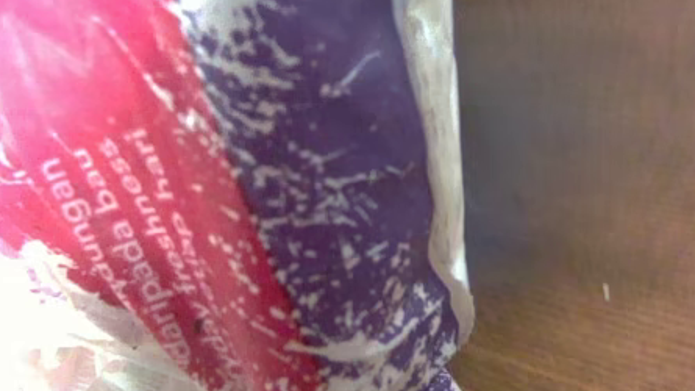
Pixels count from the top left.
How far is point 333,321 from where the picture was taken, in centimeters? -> 6.7 cm
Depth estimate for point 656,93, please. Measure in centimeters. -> 15.2 cm
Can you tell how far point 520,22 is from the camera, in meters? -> 0.178 m
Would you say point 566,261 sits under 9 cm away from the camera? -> no
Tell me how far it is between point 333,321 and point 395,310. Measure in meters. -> 0.010 m
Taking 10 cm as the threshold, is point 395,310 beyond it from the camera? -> no
